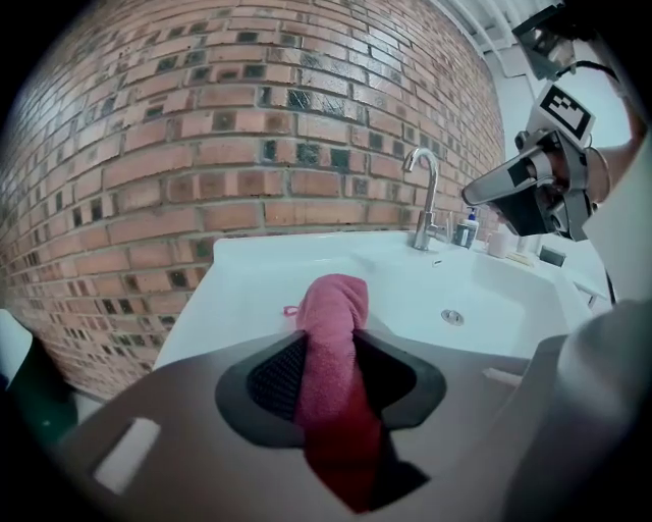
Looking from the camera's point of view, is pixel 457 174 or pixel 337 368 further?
pixel 457 174

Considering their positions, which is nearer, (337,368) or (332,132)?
(337,368)

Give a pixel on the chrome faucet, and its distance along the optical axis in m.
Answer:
(423,230), 0.385 m

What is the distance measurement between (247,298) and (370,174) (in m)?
0.369

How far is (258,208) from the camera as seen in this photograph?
0.919 ft

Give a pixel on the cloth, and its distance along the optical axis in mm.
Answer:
[333,317], 95 mm

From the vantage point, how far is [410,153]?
0.895 ft

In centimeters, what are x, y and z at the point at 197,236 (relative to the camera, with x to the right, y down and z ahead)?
(-25.8, -4.4, 24.8)

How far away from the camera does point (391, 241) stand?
1.345 ft

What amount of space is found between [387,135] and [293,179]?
0.278m

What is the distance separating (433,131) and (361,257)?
20.17 inches

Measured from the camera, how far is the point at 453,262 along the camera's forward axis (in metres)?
0.367

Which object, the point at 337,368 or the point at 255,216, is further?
the point at 255,216

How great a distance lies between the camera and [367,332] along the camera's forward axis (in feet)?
0.299

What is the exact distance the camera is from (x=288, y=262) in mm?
307

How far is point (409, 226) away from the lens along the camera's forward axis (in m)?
0.452

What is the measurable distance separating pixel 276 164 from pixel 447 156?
606 millimetres

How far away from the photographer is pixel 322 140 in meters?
0.277

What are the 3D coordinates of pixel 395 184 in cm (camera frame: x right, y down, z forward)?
(18.6, -20.6, 38.1)
